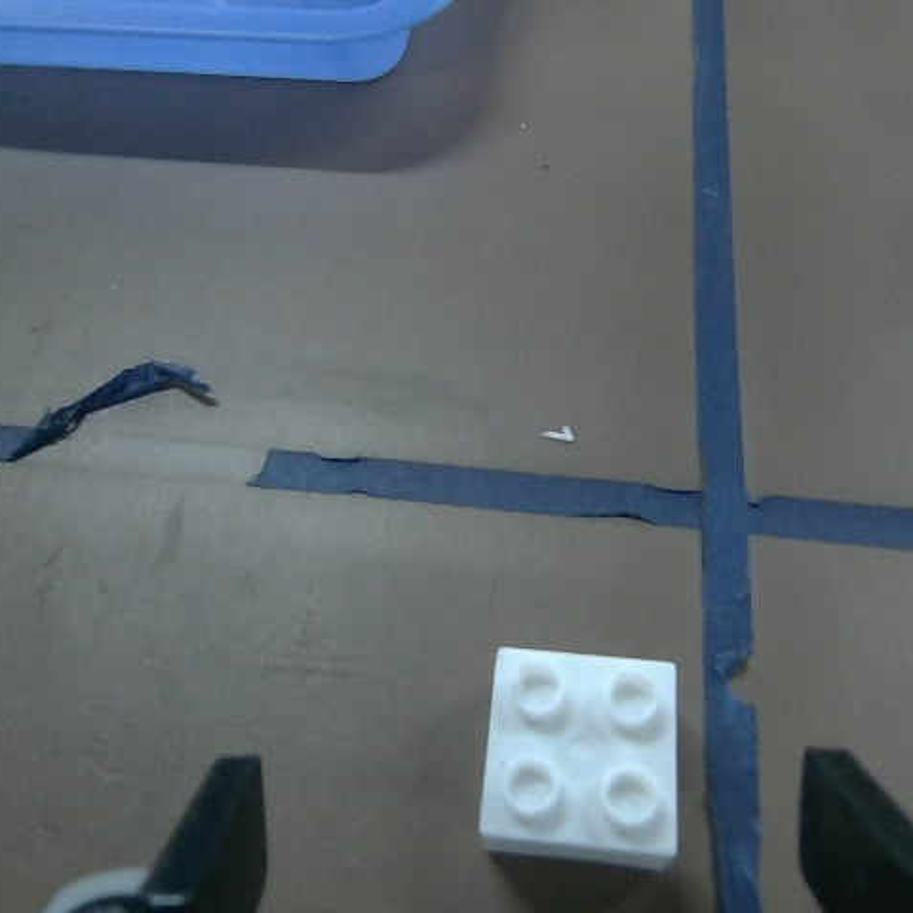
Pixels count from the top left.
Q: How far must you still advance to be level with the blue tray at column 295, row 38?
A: 9.4 cm
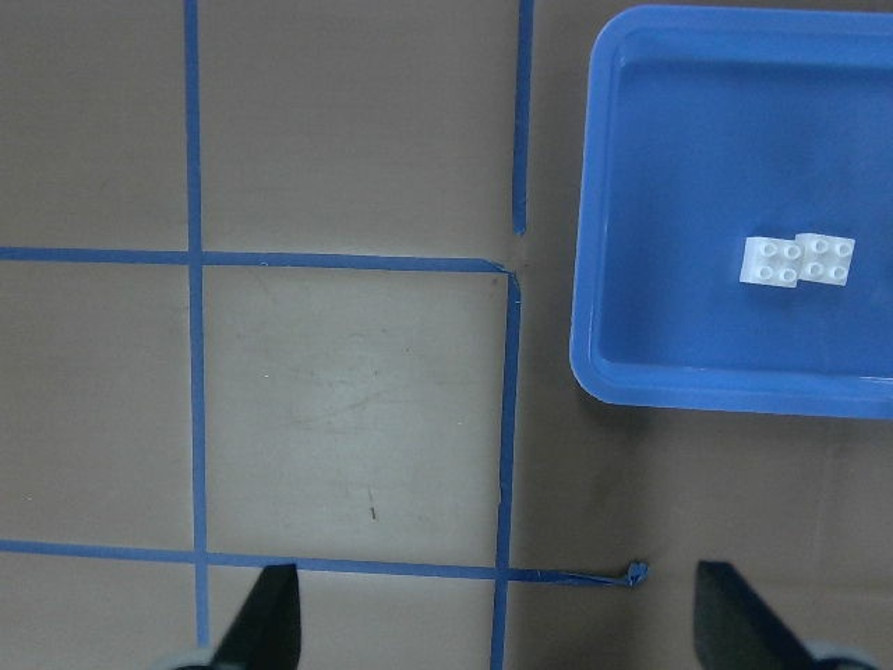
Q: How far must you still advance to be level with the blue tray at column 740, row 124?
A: 31.3 cm
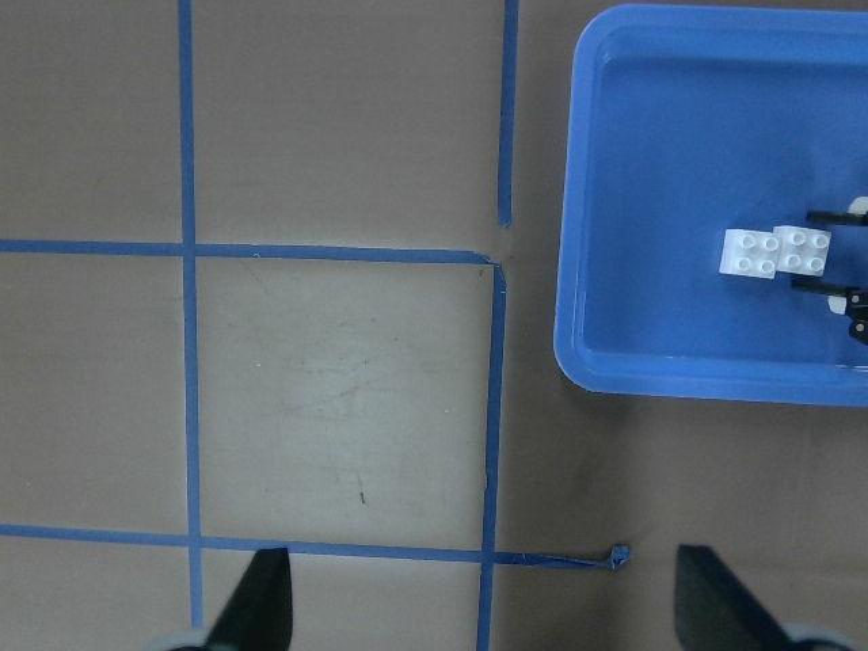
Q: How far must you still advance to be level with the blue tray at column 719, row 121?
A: 31.3 cm
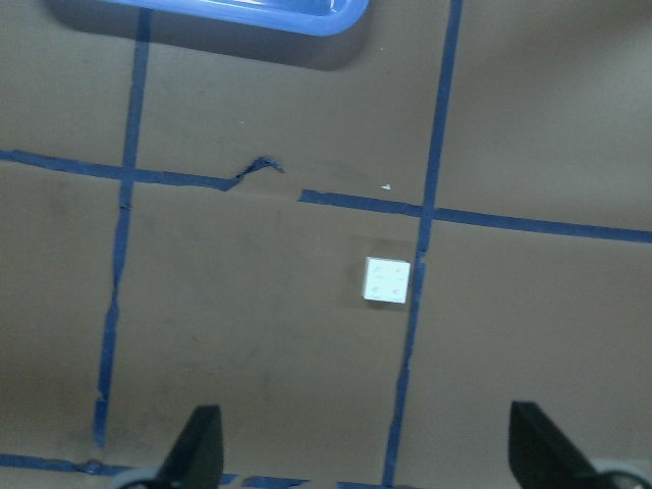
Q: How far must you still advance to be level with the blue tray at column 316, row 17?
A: 19.8 cm
